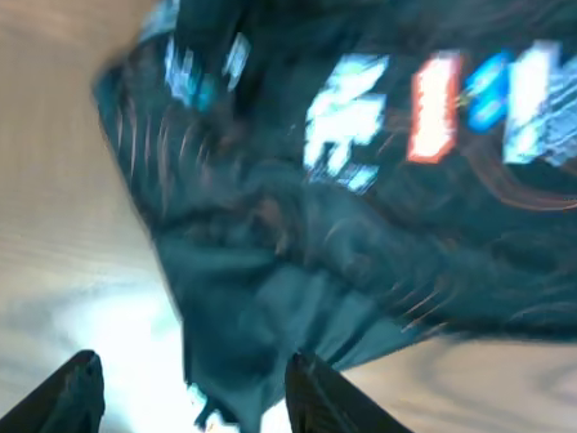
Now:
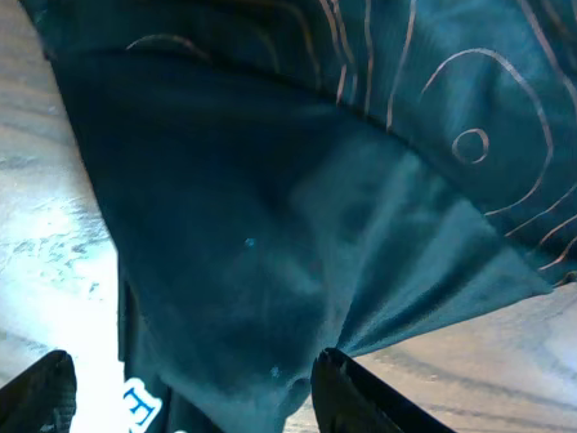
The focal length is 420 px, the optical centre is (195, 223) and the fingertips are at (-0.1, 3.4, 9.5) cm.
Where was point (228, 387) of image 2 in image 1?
[232, 387]
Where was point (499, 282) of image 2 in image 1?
[381, 337]
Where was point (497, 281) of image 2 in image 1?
[380, 336]
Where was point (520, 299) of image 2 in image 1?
[398, 348]
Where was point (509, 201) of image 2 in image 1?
[382, 291]
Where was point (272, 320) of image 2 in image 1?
[253, 355]
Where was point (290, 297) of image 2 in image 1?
[260, 344]
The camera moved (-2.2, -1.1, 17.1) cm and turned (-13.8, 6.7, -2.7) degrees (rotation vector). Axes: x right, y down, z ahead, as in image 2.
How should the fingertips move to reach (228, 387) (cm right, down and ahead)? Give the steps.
Match in image 1: (232, 387)
Lens distortion: small
Without the rotation = (232, 387) rotated by (13.8, -6.7, 2.7) degrees = (177, 279)
Disparity in y = 279 - 387 = -108 px
Pixels from centre = 279 - 223 = 56 px
Depth = (focal length · move down - pixels from centre · move ahead) / disparity = (420 · (-1.1) - 56 · 17.1) / (-108) = (-462 - 957.6) / (-108) = -1419.6 / (-108) = 13.1 cm
Right of the camera = (x - centre x) · depth / focal length = (228 - 195) · 13.1 / 420 = 1.0 cm
Down from the camera = (y - centre y) · depth / focal length = (387 - 223) · 13.1 / 420 = 5.1 cm
From the fingertips = (right, down, depth) - fingertips = (1.0, 5.1, 13.1) - (-0.1, 3.4, 9.5) = (1.1, 1.7, 3.6) cm
Would the fingertips close on that exact spot? no
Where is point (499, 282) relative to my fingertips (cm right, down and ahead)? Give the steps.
Match in image 1: (381, 337)
Lens distortion: small
Without the rotation = (381, 337) rotated by (13.8, -6.7, 2.7) degrees = (317, 237)
Disparity in x = 317 - 499 = -182 px
Pixels from centre = 317 - 195 = 122 px
Depth = (focal length · move right - pixels from centre · move ahead) / disparity = (420 · (-2.2) - 122 · 17.1) / (-182) = (-924 - 2086.2) / (-182) = -3010.2 / (-182) = 16.5 cm
Right of the camera ≈ 12.1 cm
Down from the camera ≈ 2.4 cm
From the fingertips = (right, down, depth) - fingertips = (12.1, 2.4, 16.5) - (-0.1, 3.4, 9.5) = (12.2, -1.0, 7.0) cm
Would the fingertips close on that exact spot? no
